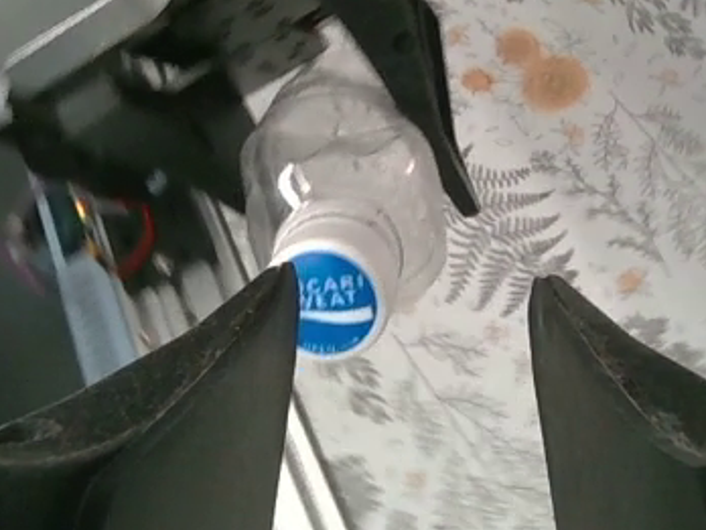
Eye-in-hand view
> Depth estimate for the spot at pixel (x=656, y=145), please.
50.6 cm.
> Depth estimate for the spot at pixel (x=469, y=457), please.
48.1 cm.
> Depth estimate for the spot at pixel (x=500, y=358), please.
49.4 cm.
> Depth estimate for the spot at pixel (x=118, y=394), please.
9.1 cm.
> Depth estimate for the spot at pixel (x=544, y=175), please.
52.4 cm.
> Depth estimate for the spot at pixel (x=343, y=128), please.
22.6 cm.
